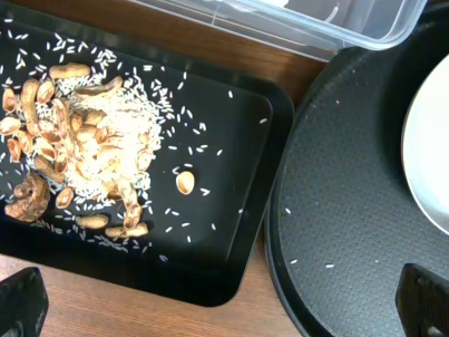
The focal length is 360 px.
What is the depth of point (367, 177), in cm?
32.1
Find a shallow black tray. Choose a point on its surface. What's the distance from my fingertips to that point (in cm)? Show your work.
Where the fingertips would meet: pixel (221, 285), depth ≈ 9.5 cm
Shallow black tray: pixel (171, 267), depth ≈ 32.9 cm
Forward = object depth - fingertip depth = 32.9 - 9.5 = 23.4 cm
Right of the fingertips ≈ -4.8 cm
Down from the fingertips ≈ 6.6 cm
Total distance = √(forward² + right² + down²) = √(23.4² + (-4.8)² + 6.6²) = 24.8 cm
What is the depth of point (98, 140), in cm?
30.0
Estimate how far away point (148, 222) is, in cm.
32.3
